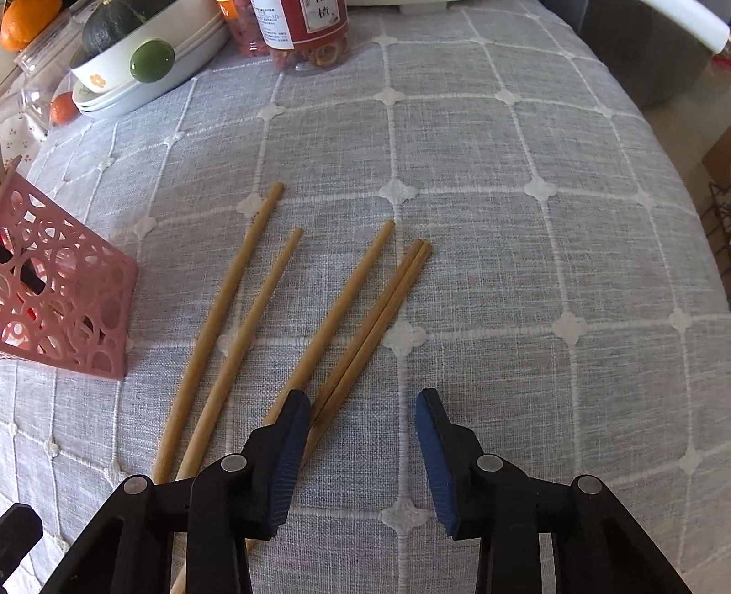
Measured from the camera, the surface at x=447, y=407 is 121 mm away.
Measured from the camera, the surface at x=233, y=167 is 167 mm away.
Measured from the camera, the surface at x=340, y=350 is 132 mm away.
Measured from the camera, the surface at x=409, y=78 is 174 mm away.
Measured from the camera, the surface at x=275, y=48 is 165 mm away.
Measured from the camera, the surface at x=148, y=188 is 171 mm away.
